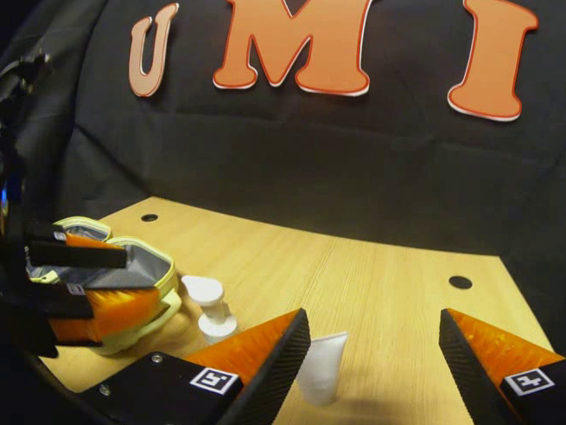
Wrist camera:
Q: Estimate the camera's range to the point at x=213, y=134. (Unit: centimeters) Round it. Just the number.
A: 60
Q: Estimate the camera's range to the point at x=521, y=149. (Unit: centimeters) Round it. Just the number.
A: 35
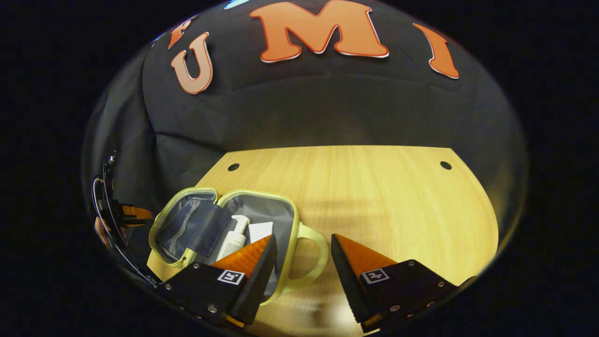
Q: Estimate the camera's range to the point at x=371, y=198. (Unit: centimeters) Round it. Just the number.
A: 33
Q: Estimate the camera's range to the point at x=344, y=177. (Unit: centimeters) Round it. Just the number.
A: 40
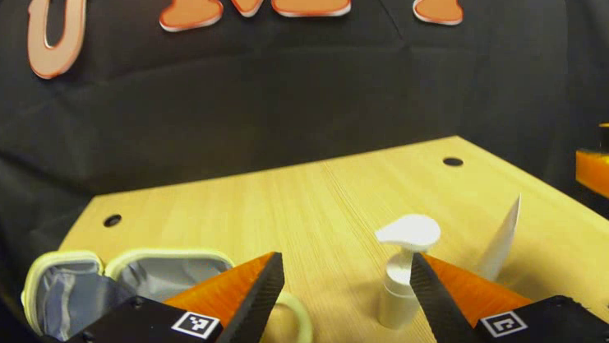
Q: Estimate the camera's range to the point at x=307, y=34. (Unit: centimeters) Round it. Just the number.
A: 45
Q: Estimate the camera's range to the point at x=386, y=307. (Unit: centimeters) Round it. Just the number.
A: 24
